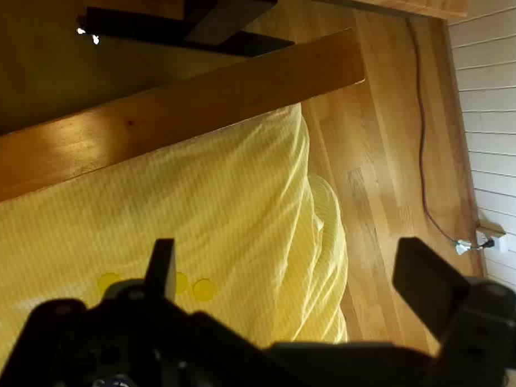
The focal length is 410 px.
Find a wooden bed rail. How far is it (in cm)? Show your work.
Pixel: (102, 136)
Endpoints: (92, 109), (111, 164)
Size in the image = sqrt((111 - 92)^2 + (164 - 109)^2) = 58 px
Actual size ≈ 6.9 cm
Distance = focal length * actual size / size in the image = 410 * 6.9 / 58 = 48.8 cm
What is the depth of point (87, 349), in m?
0.110
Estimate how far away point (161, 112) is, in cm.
52.0
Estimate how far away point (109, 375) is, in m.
0.115
